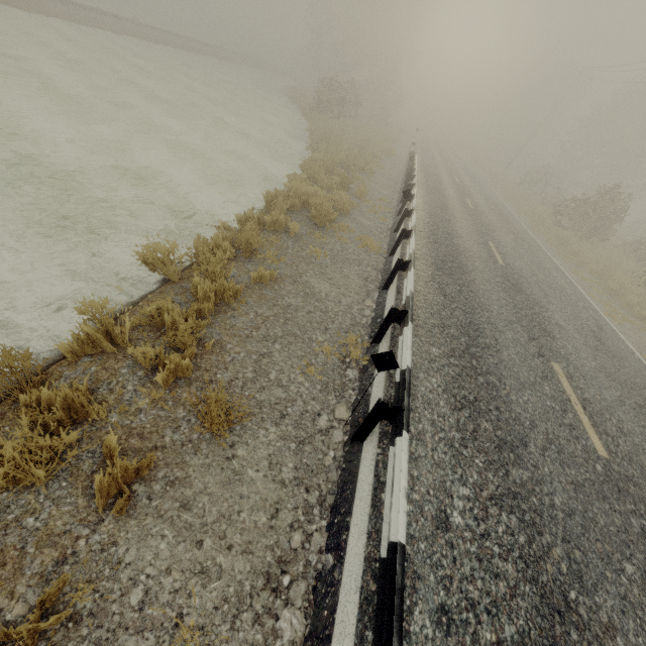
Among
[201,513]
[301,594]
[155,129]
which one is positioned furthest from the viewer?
[155,129]

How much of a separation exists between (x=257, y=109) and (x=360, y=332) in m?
24.1

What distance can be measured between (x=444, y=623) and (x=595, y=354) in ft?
25.1

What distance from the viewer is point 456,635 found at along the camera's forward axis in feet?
8.77

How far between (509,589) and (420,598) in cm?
96

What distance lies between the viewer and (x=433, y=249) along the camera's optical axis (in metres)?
9.96

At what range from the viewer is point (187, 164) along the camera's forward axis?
10984 mm

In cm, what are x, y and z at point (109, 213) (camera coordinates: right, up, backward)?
(-476, 244, -720)

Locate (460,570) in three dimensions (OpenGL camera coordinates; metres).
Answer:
(1.31, -2.35, -3.07)

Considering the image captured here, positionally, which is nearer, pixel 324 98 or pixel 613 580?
pixel 613 580

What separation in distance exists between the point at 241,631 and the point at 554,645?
106 inches

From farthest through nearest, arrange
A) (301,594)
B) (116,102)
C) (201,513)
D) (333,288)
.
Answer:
(116,102), (333,288), (201,513), (301,594)

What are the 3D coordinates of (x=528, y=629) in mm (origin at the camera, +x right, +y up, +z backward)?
(1813, -2705, -2852)

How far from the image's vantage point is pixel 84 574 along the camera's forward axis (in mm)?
2408

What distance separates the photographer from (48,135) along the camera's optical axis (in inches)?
369

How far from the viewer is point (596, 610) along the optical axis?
124 inches

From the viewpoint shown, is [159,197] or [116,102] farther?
[116,102]

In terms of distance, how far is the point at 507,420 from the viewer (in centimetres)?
488

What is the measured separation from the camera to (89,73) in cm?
1628

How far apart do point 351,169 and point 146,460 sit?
606 inches

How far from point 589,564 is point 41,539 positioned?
522 centimetres

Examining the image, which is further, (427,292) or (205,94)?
(205,94)
